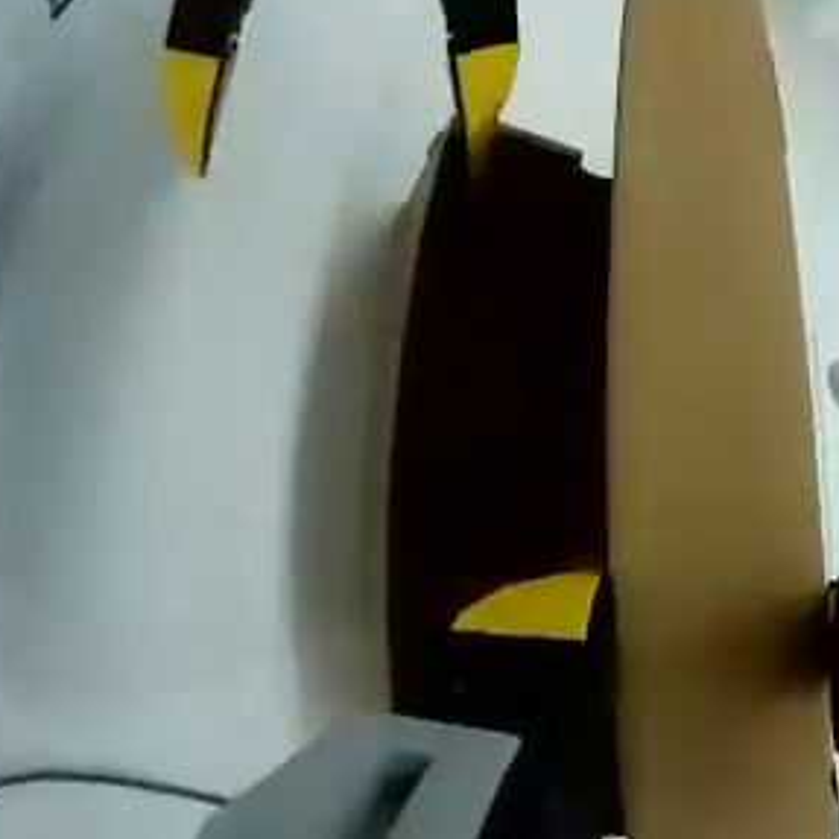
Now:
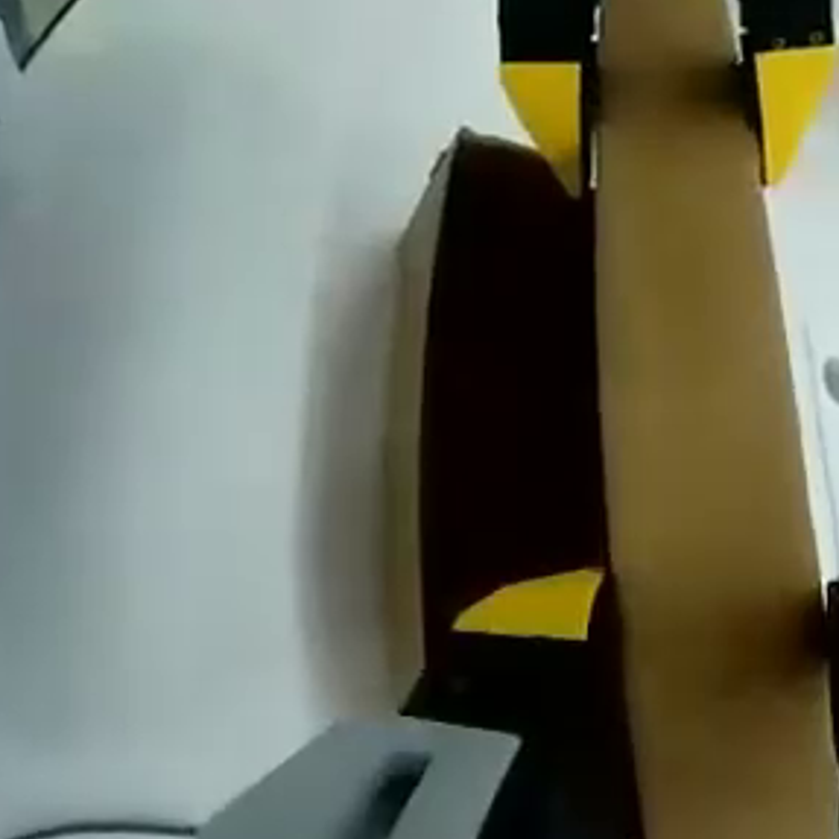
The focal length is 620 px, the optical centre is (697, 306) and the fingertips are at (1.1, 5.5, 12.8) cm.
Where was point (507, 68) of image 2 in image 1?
[472, 55]
